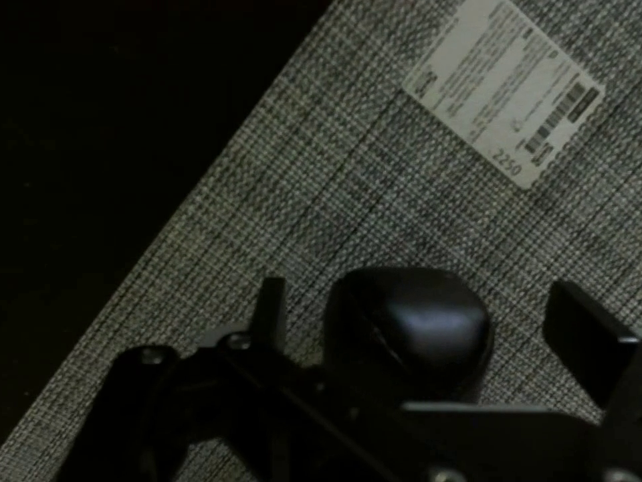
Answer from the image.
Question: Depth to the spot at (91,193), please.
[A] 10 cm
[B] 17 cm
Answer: B

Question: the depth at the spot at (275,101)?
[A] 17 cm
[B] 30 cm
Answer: A

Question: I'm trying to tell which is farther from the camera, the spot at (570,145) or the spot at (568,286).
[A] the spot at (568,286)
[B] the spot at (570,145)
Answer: B

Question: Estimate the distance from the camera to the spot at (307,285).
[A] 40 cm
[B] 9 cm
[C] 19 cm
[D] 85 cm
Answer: C

